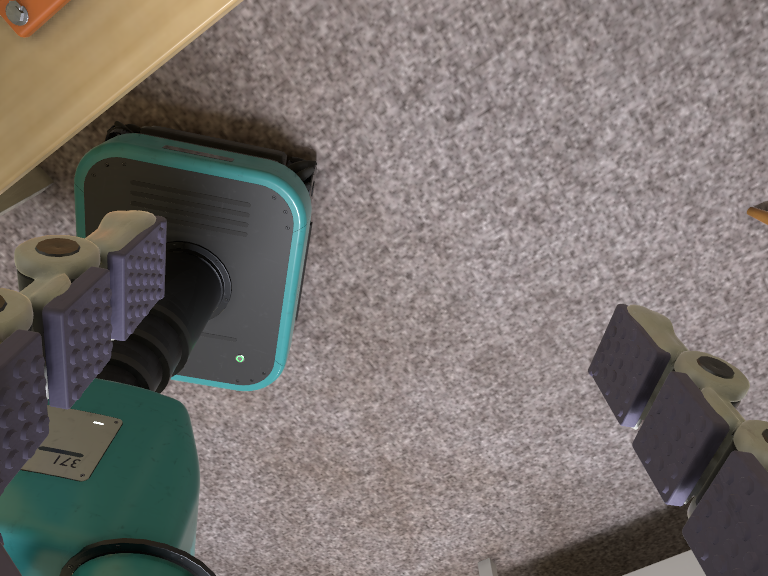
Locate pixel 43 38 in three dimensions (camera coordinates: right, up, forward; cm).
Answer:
(-32.1, 23.5, 53.6)

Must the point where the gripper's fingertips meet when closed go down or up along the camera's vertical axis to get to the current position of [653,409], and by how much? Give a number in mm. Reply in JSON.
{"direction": "down", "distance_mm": 24}

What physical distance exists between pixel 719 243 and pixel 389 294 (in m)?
0.851

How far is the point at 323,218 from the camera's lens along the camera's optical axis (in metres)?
1.421

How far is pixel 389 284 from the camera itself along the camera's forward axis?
59.25 inches

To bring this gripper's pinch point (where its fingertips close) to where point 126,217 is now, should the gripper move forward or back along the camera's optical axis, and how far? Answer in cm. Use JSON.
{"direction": "back", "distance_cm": 1.8}

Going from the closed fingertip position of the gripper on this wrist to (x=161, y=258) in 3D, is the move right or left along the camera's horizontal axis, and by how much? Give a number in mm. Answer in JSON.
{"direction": "left", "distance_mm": 57}

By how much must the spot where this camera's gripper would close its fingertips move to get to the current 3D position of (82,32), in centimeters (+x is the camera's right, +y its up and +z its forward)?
(-28.5, 24.2, 38.4)

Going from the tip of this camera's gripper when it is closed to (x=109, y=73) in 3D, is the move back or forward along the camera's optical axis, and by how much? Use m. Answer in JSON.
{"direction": "forward", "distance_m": 0.400}

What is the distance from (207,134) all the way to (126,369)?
65.8cm

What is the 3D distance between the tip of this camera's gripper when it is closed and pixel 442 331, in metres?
1.435

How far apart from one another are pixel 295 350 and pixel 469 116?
2.565ft

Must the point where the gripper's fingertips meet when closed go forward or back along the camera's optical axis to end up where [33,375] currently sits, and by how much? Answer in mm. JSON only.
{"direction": "back", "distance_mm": 58}

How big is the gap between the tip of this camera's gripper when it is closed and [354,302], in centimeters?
138.4

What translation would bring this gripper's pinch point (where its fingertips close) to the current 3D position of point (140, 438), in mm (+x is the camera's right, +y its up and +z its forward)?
(-302, -183, 551)

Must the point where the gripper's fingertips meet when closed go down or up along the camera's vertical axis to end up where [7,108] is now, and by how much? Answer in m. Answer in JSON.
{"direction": "up", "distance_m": 0.181}

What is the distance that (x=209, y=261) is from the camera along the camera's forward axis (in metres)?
1.201

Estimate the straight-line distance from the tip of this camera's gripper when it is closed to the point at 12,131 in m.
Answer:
0.592

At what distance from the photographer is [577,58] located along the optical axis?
124.7cm

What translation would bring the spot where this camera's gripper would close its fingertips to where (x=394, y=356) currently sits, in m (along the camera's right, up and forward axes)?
(0.028, -0.191, 1.460)
